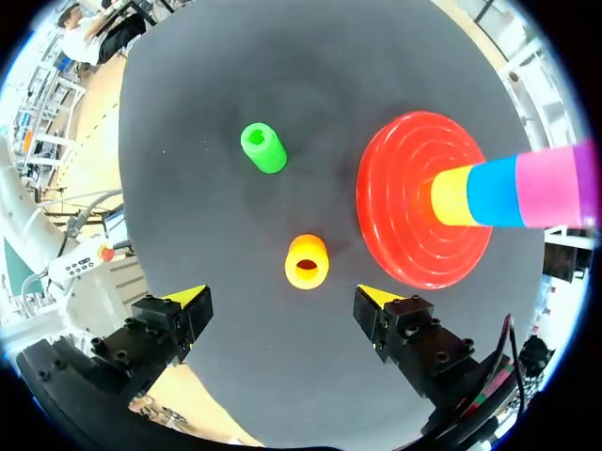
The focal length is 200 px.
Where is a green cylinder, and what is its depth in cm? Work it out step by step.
Position in the image: (261, 146)
Opposite edges: (251, 159), (277, 136)
Size in the image = √((277 − 251)² + (159 − 136)²) = 35 px
Physical size ≈ 2.3 cm
Depth = focal length × physical size / size in the image = 200 × 2.3 / 35 = 13.1 cm
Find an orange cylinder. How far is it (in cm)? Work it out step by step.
Position in the image: (297, 267)
Opposite edges: (285, 261), (328, 261)
Size in the image = 328 − 285 = 43 px
Physical size ≈ 2.6 cm
Depth = focal length × physical size / size in the image = 200 × 2.6 / 43 = 12.1 cm
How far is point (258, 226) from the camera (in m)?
0.17
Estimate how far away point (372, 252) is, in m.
0.16
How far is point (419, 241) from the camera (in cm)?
13.5
